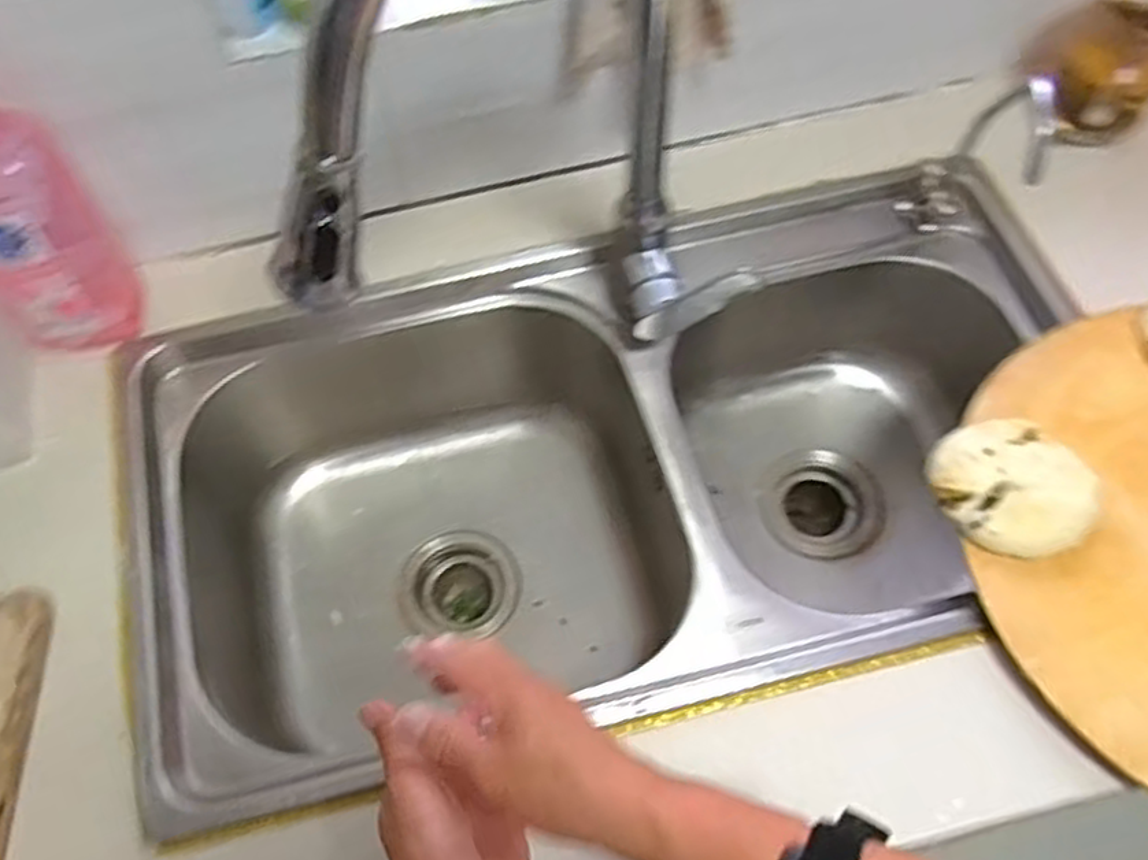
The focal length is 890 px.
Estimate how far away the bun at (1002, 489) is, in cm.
60.2
